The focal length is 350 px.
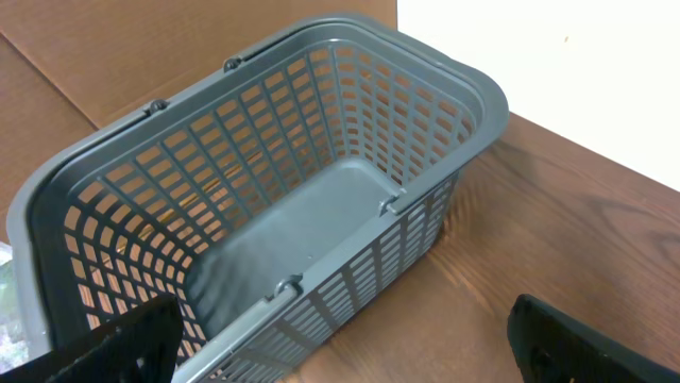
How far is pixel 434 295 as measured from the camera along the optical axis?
495 millimetres

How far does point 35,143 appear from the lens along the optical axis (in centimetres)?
47.5

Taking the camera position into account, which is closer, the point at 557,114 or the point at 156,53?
the point at 156,53

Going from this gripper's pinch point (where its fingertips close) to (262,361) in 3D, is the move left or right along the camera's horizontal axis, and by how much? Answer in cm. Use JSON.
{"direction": "left", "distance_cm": 7.5}

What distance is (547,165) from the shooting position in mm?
589

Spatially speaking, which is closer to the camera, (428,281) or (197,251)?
(428,281)

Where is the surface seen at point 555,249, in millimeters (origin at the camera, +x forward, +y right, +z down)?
(506, 314, 85)

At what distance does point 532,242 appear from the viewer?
51.7 cm

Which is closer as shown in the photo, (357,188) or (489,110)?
(489,110)

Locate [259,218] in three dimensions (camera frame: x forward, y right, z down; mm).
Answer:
(580, -139, 44)

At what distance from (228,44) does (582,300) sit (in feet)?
2.135

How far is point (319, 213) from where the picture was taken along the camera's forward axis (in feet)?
1.913

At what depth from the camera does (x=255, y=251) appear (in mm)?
559

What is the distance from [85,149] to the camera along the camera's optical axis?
34.9 centimetres

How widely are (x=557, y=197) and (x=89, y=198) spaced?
0.652 metres

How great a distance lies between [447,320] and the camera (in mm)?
472

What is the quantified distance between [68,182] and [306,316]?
27.8cm

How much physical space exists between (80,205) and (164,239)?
0.424ft

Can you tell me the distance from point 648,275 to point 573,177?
17.6 cm

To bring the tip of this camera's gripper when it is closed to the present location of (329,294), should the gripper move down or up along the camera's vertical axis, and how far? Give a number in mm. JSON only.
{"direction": "down", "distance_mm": 61}

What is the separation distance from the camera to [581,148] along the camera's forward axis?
0.598 metres

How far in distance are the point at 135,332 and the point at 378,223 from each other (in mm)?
201

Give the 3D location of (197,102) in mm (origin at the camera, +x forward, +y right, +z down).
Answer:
(394, -167, -102)

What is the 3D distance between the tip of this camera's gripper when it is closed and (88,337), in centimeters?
5.7

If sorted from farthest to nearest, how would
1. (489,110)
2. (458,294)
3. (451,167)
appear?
1. (458,294)
2. (489,110)
3. (451,167)

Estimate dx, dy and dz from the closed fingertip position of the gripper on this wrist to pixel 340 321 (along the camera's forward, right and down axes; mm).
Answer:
(340, -1, 130)

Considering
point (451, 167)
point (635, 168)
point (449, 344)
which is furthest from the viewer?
point (635, 168)
